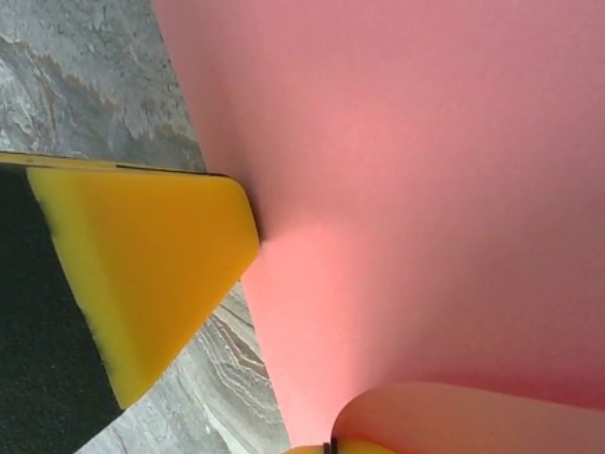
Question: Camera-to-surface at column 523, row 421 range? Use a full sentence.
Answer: The depth at the surface at column 523, row 421 is 68 millimetres.

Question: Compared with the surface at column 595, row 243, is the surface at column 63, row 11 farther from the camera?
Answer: Yes

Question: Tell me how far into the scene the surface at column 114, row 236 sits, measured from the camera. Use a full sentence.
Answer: The camera sees the surface at column 114, row 236 at a depth of 75 millimetres.

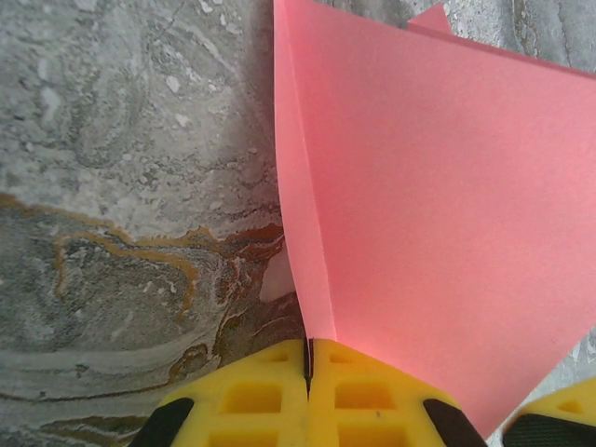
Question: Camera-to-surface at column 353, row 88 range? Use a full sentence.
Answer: The depth at the surface at column 353, row 88 is 95 millimetres.

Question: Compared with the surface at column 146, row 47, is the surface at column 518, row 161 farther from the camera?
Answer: Yes

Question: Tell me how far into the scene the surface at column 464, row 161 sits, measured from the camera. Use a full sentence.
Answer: The camera sees the surface at column 464, row 161 at a depth of 111 millimetres.

